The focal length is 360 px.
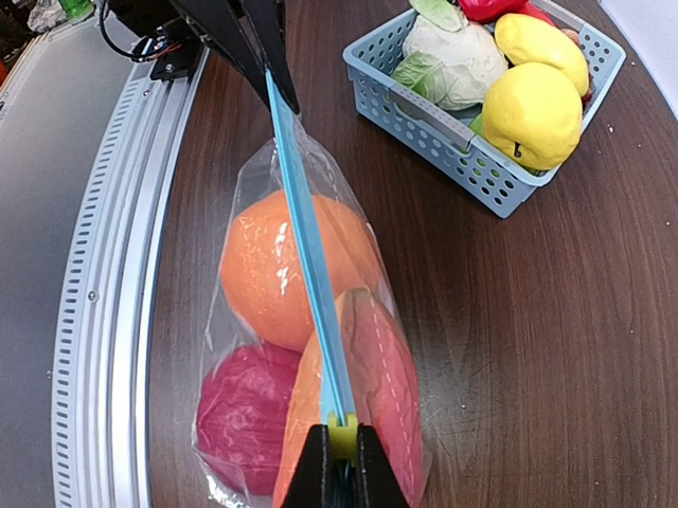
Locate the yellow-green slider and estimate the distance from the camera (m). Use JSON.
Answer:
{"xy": [341, 434], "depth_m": 0.085}

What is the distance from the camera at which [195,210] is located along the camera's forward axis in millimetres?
334

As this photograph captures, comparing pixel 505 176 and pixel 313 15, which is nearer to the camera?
pixel 505 176

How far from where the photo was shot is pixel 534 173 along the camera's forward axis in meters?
0.243

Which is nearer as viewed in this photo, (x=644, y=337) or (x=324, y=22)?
(x=644, y=337)

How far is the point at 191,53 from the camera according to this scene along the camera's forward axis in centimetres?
40.9

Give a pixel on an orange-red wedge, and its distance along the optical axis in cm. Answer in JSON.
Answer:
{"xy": [371, 393], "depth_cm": 10.3}

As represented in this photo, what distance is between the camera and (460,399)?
0.263 meters

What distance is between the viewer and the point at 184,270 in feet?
1.026

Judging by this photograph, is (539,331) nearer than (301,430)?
No

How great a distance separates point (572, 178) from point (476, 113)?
0.417 feet

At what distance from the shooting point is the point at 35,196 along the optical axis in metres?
0.359

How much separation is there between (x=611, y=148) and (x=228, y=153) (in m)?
0.450

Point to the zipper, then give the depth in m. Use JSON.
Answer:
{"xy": [308, 255], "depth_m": 0.102}

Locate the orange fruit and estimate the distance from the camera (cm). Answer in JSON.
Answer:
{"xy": [278, 270], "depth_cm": 14.0}

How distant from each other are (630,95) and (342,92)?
1.401 ft

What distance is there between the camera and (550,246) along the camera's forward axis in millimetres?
304

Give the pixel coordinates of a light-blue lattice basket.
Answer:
(477,159)

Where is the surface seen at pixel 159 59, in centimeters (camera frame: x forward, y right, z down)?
(41.6, -26.3, -27.4)

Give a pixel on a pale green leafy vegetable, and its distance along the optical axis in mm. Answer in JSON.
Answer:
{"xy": [450, 58], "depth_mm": 299}

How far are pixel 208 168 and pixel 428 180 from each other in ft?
0.735

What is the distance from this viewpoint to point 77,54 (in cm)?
47.3

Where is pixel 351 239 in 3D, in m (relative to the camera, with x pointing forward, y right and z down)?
(0.143, 0.003, -0.005)
